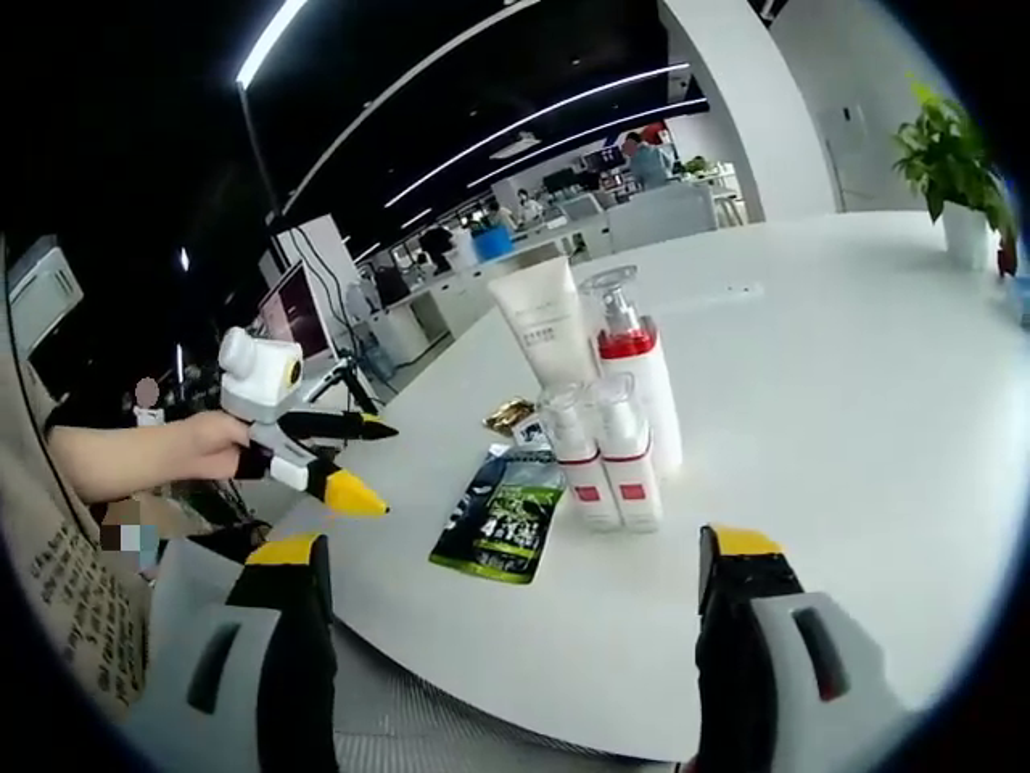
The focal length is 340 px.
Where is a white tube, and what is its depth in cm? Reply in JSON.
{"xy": [538, 298], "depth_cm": 21.6}
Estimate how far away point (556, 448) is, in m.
0.201
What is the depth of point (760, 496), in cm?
18.4
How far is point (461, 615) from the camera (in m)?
0.211
